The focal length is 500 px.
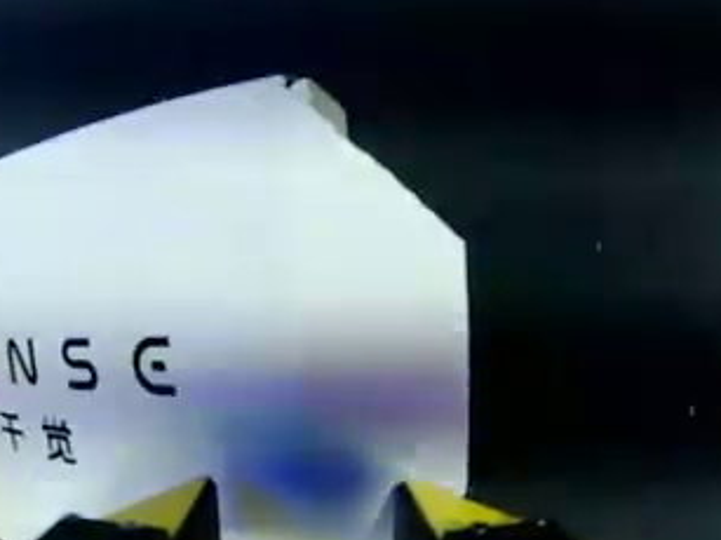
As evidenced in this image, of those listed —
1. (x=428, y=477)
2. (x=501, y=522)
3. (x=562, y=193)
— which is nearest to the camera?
(x=501, y=522)

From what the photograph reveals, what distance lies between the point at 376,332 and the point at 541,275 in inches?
2.26

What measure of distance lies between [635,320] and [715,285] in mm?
31

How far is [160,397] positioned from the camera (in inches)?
4.52

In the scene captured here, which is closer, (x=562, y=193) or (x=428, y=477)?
(x=428, y=477)

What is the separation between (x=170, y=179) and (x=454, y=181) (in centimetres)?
7.7

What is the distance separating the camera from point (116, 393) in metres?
0.12

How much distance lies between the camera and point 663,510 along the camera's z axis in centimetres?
13.4

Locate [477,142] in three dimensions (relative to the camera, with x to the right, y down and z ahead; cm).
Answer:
(3.4, -3.6, 13.4)

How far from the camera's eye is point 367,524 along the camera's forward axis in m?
0.11

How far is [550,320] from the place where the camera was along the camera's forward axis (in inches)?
5.34

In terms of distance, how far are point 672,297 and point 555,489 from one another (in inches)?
2.80

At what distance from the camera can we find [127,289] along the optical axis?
114mm

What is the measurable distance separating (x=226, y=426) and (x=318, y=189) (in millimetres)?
61

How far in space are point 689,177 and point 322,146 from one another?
0.355 ft

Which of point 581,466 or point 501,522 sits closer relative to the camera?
point 501,522

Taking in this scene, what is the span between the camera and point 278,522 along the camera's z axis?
0.11 m

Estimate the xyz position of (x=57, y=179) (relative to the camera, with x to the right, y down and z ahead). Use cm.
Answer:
(-8.4, -2.7, 11.8)

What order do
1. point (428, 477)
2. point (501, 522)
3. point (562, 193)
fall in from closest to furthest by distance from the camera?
1. point (501, 522)
2. point (428, 477)
3. point (562, 193)

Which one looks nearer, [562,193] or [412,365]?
[412,365]

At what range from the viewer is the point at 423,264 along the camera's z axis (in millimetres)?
104

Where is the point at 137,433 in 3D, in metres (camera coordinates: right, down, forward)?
(-0.059, 0.044, 0.117)

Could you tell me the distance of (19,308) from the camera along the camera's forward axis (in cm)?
12.3
